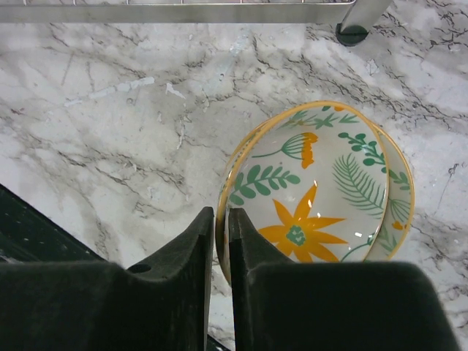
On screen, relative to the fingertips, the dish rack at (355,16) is higher.
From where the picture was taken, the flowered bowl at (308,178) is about 184 millimetres away.
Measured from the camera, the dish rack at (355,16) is 180 millimetres away.
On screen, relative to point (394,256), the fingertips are higher.
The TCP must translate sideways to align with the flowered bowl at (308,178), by 54 millimetres to the right.
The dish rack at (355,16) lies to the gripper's right.
